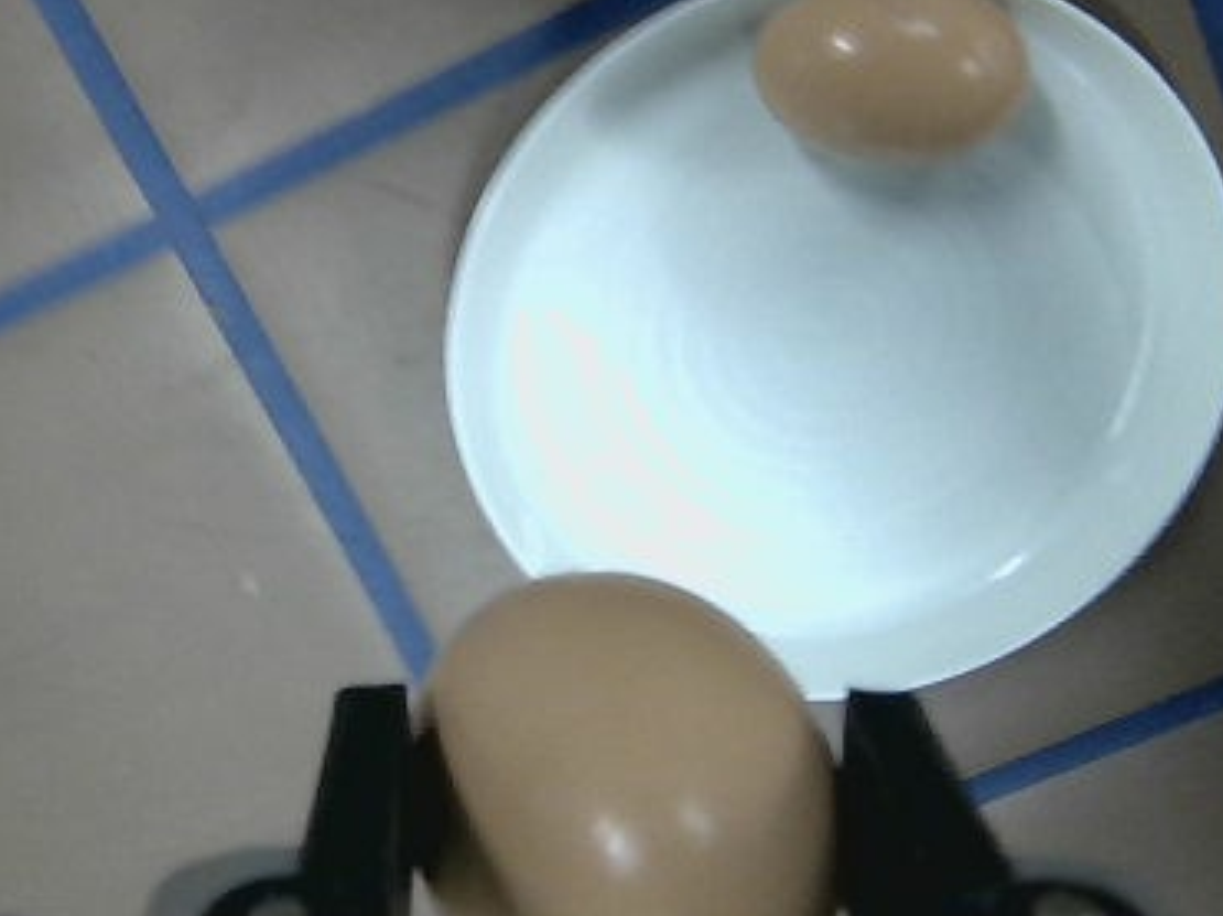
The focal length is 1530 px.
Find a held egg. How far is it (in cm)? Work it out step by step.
Pixel: (629, 805)
Endpoints: (475, 846), (830, 766)
Size in the image = sqrt((830 - 475)^2 + (846 - 766)^2) = 364 px
Physical size ≈ 3.4 cm
Depth = focal length * physical size / size in the image = 1530 * 3.4 / 364 = 14.3 cm
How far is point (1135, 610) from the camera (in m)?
0.39
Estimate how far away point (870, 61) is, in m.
0.32
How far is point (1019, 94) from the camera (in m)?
0.33
